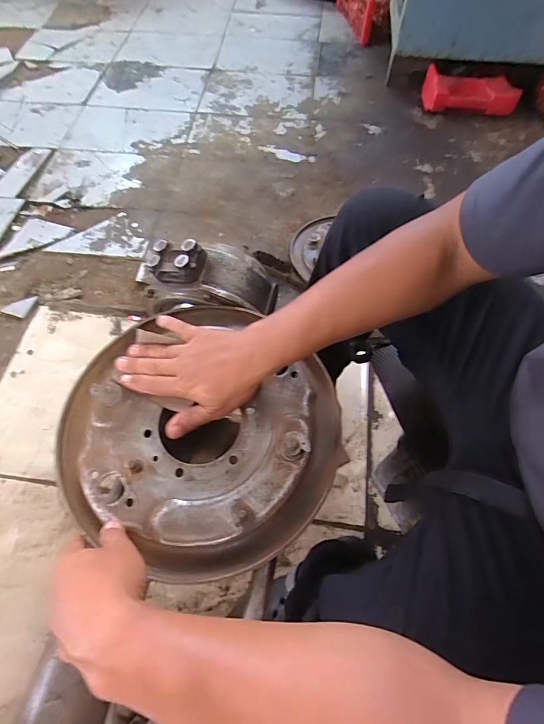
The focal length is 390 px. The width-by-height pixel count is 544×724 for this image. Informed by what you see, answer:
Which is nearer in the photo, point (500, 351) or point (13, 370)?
point (500, 351)

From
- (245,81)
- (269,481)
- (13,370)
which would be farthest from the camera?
(245,81)

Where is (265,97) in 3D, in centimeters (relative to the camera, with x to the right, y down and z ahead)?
(-2.2, -93.7, 137.4)

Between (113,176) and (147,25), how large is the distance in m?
0.928

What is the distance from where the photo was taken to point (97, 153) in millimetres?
1212

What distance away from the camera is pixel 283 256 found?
3.385 ft

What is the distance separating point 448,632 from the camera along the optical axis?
0.287 m

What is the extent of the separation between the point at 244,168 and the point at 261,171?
55 millimetres

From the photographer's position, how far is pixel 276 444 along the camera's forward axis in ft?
1.354

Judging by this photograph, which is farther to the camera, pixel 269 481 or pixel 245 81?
pixel 245 81

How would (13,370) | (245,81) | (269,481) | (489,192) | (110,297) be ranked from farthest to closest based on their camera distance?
1. (245,81)
2. (110,297)
3. (13,370)
4. (269,481)
5. (489,192)

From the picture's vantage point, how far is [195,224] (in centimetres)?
108.2

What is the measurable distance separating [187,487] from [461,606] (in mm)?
260

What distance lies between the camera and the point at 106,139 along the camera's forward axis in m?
1.242

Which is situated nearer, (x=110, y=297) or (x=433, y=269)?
(x=433, y=269)

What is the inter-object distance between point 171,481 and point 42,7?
2.358m

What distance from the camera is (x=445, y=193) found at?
1121 millimetres

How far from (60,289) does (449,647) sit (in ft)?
3.401

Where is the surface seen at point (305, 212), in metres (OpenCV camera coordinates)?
(0.094, -0.419, 1.082)

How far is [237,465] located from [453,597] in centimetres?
21.9

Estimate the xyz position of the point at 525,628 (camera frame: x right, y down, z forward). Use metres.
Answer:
(0.185, 0.195, 0.282)

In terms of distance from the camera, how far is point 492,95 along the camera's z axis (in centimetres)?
116.8

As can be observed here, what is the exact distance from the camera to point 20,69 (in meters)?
1.436
